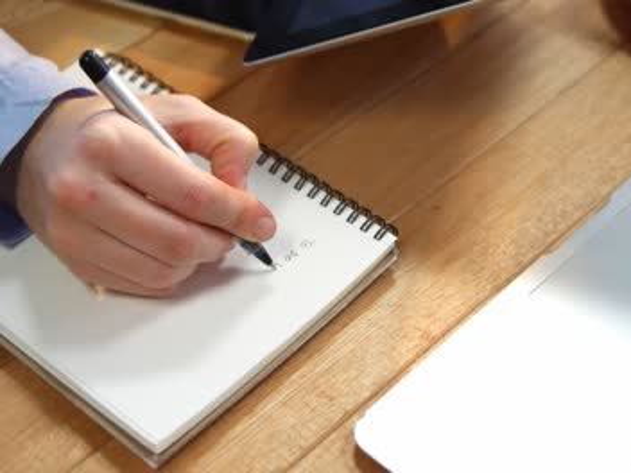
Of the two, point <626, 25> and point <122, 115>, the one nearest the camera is point <122, 115>.
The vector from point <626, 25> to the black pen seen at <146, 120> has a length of 0.252 metres.
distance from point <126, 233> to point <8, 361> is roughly 0.077 metres
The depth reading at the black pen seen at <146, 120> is 0.612 metres.
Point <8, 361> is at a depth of 0.621 metres.
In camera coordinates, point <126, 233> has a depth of 0.607 metres.
